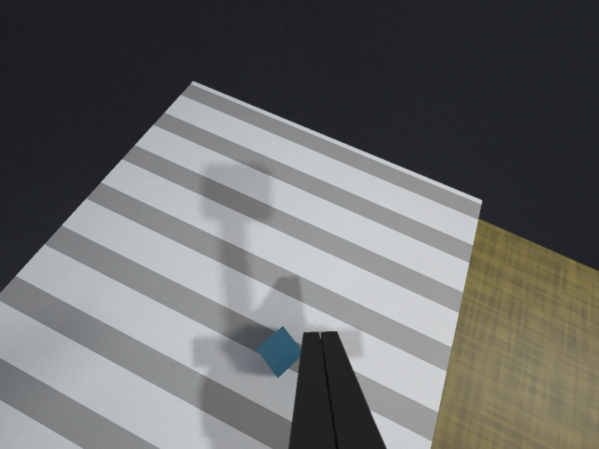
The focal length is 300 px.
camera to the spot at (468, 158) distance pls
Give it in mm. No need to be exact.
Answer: 1201 mm
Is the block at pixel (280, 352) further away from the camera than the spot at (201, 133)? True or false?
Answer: false
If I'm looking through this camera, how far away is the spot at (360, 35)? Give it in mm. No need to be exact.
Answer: 1474 mm
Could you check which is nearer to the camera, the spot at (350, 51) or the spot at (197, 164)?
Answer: the spot at (197, 164)
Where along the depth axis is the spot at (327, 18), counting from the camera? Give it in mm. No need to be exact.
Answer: 1507 mm
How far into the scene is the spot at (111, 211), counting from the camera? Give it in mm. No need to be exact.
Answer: 272 mm
